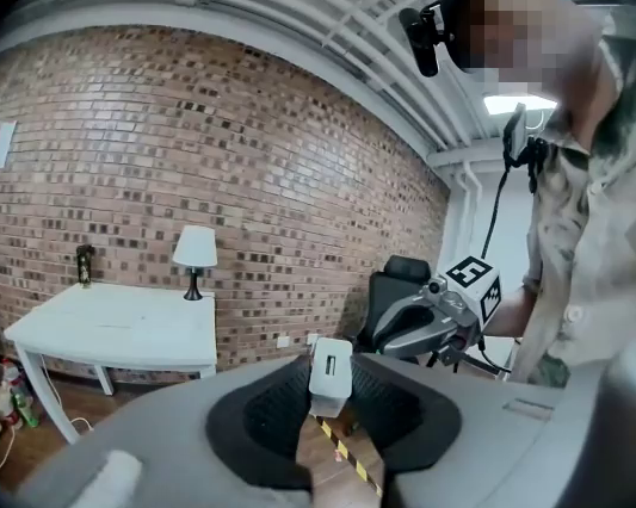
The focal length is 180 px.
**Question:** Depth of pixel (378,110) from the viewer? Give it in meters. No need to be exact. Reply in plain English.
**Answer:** Estimated at 1.4 m.

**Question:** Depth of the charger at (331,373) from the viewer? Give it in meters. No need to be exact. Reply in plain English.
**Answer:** Estimated at 0.1 m.

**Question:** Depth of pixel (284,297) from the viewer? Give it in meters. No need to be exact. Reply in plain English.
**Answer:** Estimated at 1.2 m.

